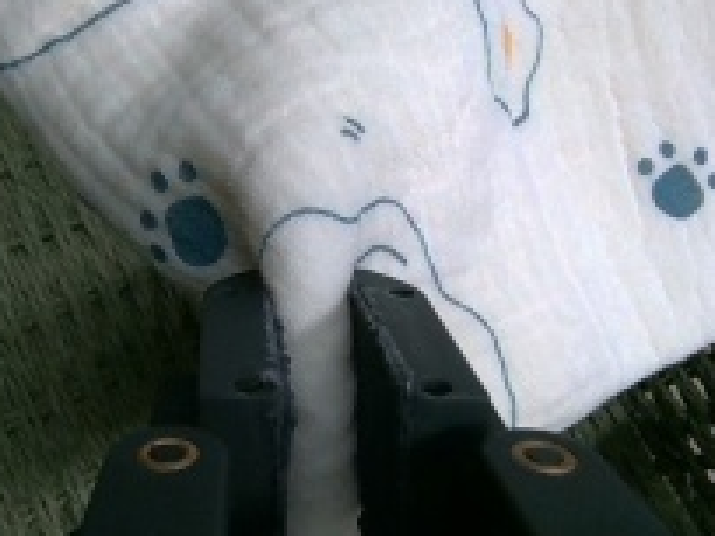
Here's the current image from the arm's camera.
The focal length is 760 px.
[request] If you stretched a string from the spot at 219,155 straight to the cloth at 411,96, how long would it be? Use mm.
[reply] 29 millimeters
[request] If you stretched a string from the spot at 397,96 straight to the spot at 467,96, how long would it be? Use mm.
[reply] 18 millimeters
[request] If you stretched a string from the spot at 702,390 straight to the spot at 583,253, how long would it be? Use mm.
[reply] 134 millimeters
